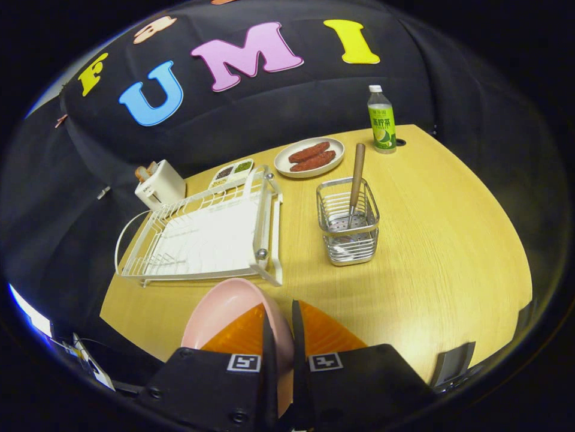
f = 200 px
From the camera, how far is the white toaster @ [159, 185]? In m, please.
Roughly 0.529m from the viewpoint.
Tell me the distance between the camera and the white dish rack @ [208, 237]. In m, please.
Roughly 0.458m.
Along the viewing direction, how far away is the green-labelled bottle @ [381, 119]? In m, please.
Looks like 0.368m.
How far does the camera sit from the wooden-handled spoon @ [357, 173]? In m, please.
Around 0.256m.
Is the spot at pixel [214, 233] or the small divided dish @ [232, 172] the nearer one?
The spot at pixel [214, 233] is closest.
how far away is the spot at pixel [269, 262] from the camera in this shot
In m, please.
Its depth is about 0.339m.
Need the camera-distance difference: the spot at pixel [368, 116] minus the spot at pixel [151, 327]. In m, please.
by 0.333m
What depth would a depth sensor at the camera report for the spot at pixel [176, 238]? In m, please.
I'd estimate 0.501m.
